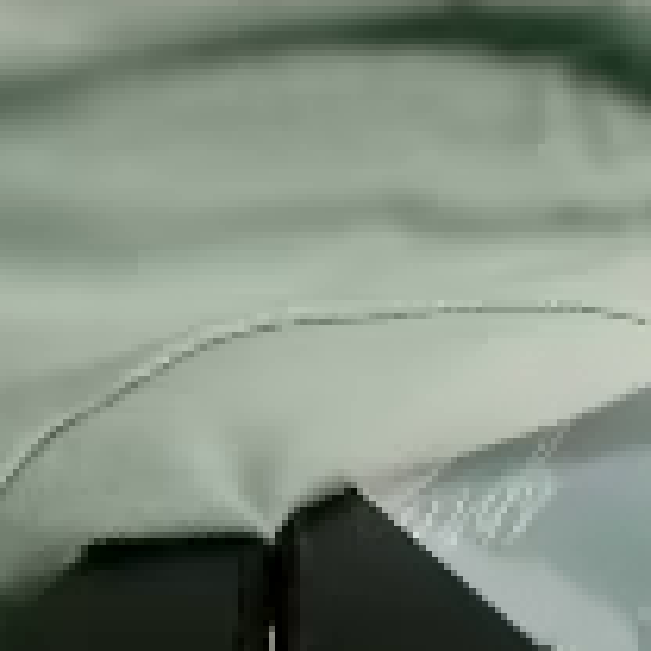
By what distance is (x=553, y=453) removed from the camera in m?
0.432

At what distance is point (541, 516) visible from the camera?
44.3cm

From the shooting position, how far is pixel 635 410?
1.479ft

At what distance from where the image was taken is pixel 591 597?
48.5 cm

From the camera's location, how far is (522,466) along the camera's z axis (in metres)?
0.424

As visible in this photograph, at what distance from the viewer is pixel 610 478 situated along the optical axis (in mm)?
460

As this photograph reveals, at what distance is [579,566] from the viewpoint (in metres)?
0.471

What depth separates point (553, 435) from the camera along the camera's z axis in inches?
16.83
